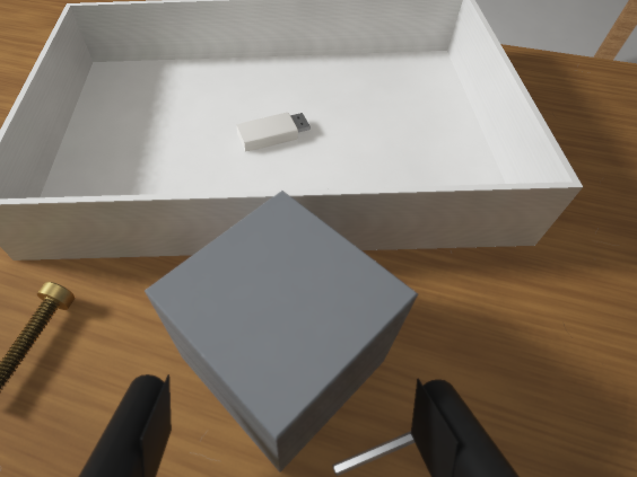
How far does the hand need to go straight ahead to be even with the driver bit? [cm] Number only.
1.0
Distance between end-effector fingertips and the plug? [cm] Number only.
16.8
How far in the gripper's pointing direction does the spot at (424,192) lie beyond the fingertips? [cm] Number only.
5.6
If the end effector travels 8.6 cm straight along where it's pointed, does it stop short of the tray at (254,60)? Answer yes or no.
Yes.
How much reach is still needed along the approach axis to get level with the bolt? [cm] Number only.
4.5
quick one: wrist camera frame, up or down for the fingers to point at the spot at (26,64)
up
Do we move right or left to line up with the bolt?
left
